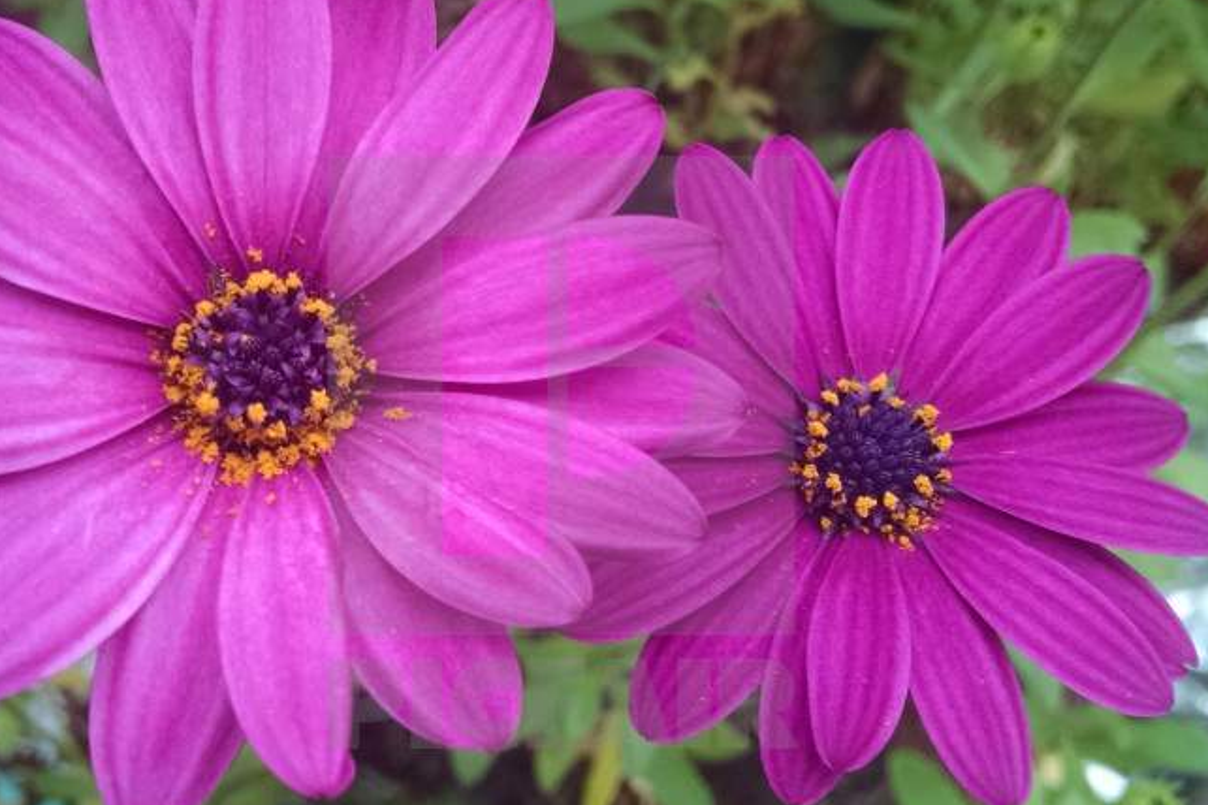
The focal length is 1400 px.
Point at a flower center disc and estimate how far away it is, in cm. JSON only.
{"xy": [262, 377], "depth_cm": 9.5}
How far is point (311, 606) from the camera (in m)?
0.087
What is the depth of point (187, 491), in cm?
9.2
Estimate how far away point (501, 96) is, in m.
0.088
